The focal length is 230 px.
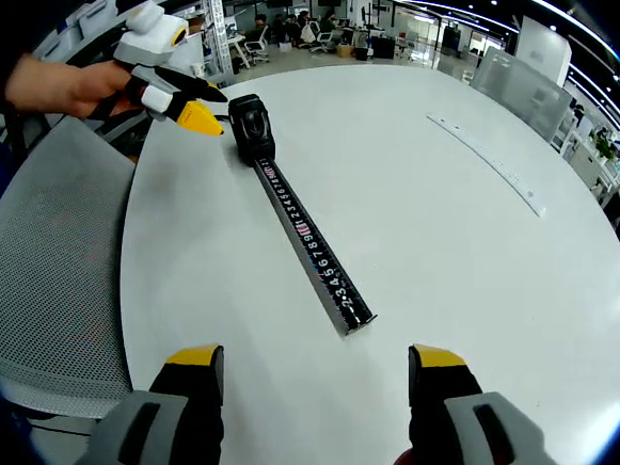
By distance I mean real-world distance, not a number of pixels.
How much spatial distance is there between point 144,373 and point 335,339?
0.187 metres

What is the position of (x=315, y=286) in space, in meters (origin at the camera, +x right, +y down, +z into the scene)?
(0.005, 0.046, 0.191)

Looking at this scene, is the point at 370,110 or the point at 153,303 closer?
the point at 153,303

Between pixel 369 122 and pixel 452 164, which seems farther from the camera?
pixel 369 122

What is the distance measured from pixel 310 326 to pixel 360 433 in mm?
101

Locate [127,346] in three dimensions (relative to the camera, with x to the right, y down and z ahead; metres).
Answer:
(-0.189, 0.114, 0.154)

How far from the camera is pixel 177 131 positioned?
393 mm

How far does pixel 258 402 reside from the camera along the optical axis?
136mm

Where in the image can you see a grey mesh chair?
(46,270)

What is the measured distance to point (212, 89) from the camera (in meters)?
0.263

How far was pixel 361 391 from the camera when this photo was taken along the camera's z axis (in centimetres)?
13.9

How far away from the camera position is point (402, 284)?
190 mm

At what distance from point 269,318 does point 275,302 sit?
0.050 feet

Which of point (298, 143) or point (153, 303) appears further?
point (298, 143)

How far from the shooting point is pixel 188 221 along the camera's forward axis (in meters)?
0.242

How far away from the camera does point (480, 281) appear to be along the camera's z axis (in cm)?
18.4

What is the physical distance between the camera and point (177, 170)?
0.306 m

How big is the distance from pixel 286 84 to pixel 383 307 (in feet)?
1.839
